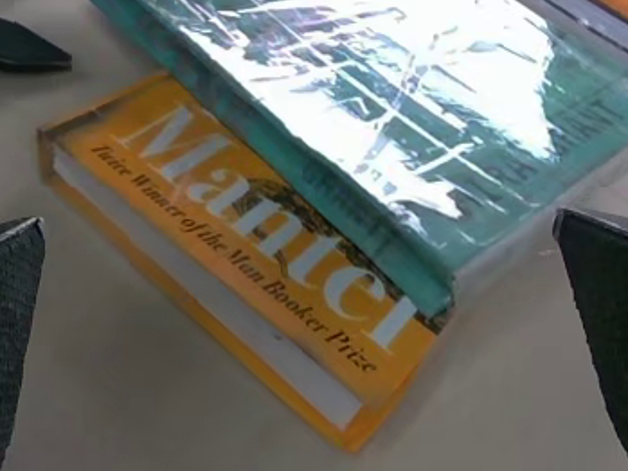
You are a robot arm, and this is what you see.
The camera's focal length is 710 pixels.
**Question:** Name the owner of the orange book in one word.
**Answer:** Unknown

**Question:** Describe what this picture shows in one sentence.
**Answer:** A green book with a shiny, glare-covered jacket rests partly on top of an orange book with the name Mantel on it, on a pale surface between dark gripper fingers.

**Question:** The book at (x=391, y=85) — depth?
**Answer:** approx. 27.6 centimeters

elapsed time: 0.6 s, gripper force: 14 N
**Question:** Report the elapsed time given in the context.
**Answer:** 0.6 s

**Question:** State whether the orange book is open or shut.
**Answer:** It is shut.

